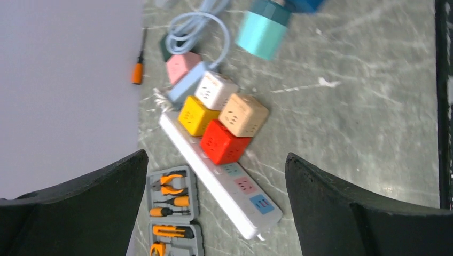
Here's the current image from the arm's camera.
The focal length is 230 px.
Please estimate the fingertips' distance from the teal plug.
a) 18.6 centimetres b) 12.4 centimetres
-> b)
